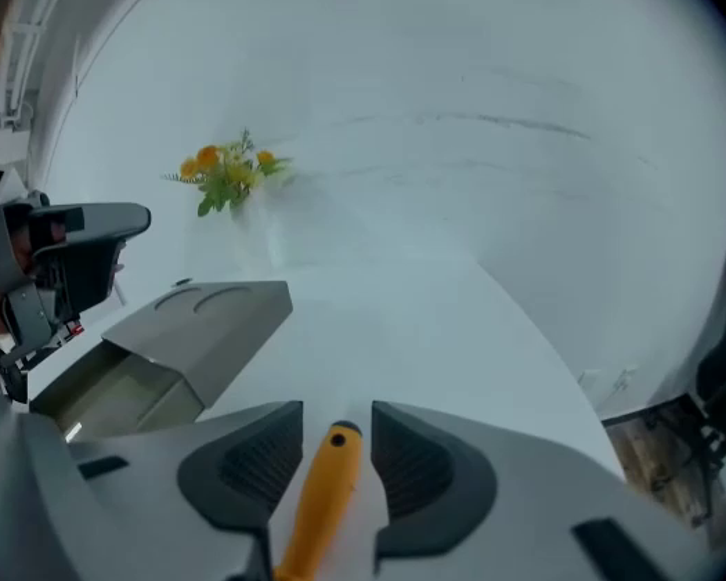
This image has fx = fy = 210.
* **camera depth of the point at x=318, y=133 (meters):** 0.381
* **the point at x=168, y=241 ↔ the point at x=318, y=133 distance (meters):** 0.646
* **farther-by the point at x=168, y=241 vs the point at x=226, y=141 (meters):** 0.148
* **the point at x=392, y=186 z-depth (meters):** 0.407
